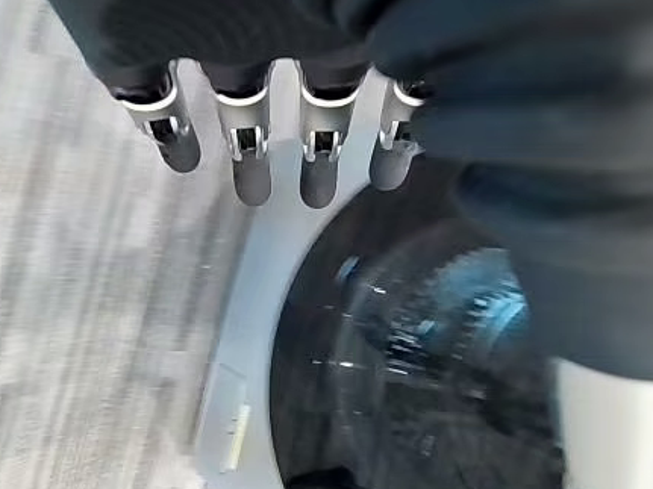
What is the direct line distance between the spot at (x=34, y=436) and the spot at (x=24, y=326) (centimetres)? 16.2
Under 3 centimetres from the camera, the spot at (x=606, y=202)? no
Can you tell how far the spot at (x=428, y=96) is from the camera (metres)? 0.081
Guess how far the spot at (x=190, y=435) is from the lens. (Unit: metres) 0.774
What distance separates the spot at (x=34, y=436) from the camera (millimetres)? 631
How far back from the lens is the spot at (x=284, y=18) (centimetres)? 7.4
